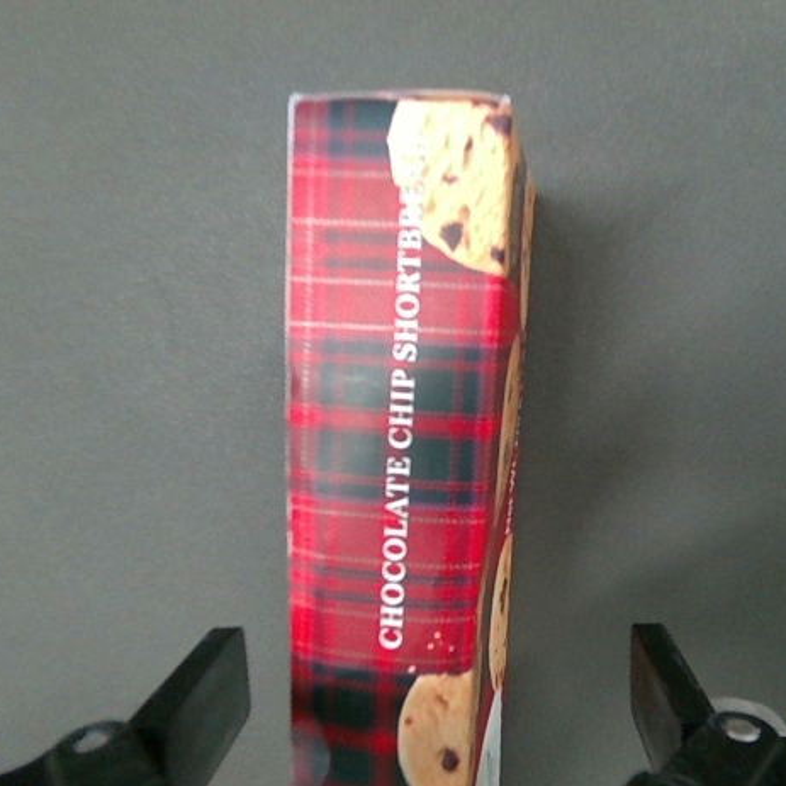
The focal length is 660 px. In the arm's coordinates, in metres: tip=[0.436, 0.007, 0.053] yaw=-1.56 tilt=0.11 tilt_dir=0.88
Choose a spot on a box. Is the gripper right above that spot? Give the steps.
Box: pixel (401, 442)
Spot straight below the gripper: (433, 627)
Offset right in the picture ~ 0.002 m
Offset up in the picture ~ 0.052 m
Picture right, in the arm's axes = (cos(yaw), sin(yaw)) = (cos(-1.56), sin(-1.56)) = (0.011, -1.000)
Picture up, in the arm's axes = (-sin(yaw), cos(yaw)) = (1.000, 0.011)
Move = offset right * picture right + offset up * picture up = 0.002 * (0.011, -1.000) + 0.052 * (1.000, 0.011) = (0.052, -0.001) m
Goal = tip + move = (0.436, 0.007) + (0.052, -0.001) = (0.488, 0.006) m
Length of the move = sqrt(0.052**2 + (-0.001)**2) = 0.052 m
Lined up (within 0.02 m)? 0.052 >= 0.02, so no
